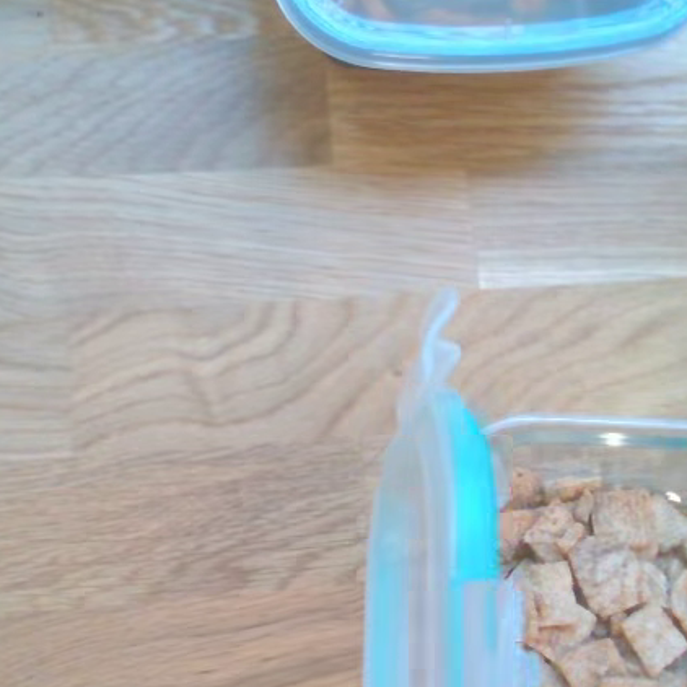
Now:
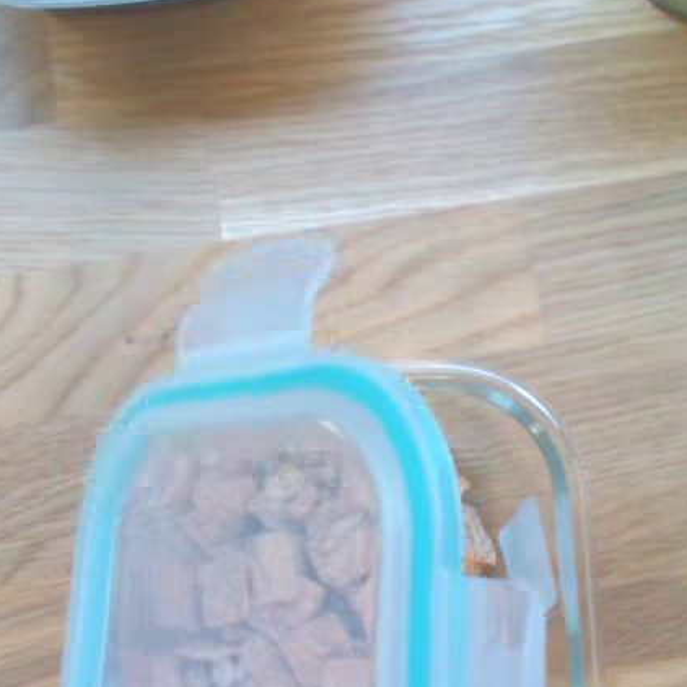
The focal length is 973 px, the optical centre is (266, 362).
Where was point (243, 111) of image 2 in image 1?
[502, 171]
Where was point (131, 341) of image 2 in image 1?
[398, 373]
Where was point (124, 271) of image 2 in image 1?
[392, 308]
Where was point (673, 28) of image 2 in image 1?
out of view
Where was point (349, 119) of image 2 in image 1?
[595, 188]
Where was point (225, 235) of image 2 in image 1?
[482, 283]
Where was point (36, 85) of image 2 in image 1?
[315, 128]
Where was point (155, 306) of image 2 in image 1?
[419, 343]
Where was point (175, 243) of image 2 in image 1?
[438, 286]
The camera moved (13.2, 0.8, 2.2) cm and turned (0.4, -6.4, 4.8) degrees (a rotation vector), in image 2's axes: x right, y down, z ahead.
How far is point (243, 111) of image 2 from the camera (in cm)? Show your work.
Match in image 1: (502, 171)
Lens distortion: small
Without the rotation = (502, 171) rotated by (-0.4, 6.4, -4.8) degrees = (603, 147)
Disparity in x = 603 - 243 = 360 px
Pixels from centre = 603 - 266 = 337 px
Depth = (focal length * move right - pixels from centre * move ahead) / disparity = (973 * 13.2 - 337 * 2.2) / 360 = (12843.6 - 741.4) / 360 = 12102.2 / 360 = 33.6 cm
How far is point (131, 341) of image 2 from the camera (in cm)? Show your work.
Match in image 1: (398, 373)
Lens distortion: small
Without the rotation = (398, 373) rotated by (-0.4, 6.4, -4.8) degrees = (512, 364)
Disparity in x = 512 - 131 = 381 px
Pixels from centre = 512 - 266 = 246 px
Depth = (focal length * move right - pixels from centre * move ahead) / disparity = (973 * 13.2 - 246 * 2.2) / 381 = (12843.6 - 541.2) / 381 = 12302.4 / 381 = 32.3 cm
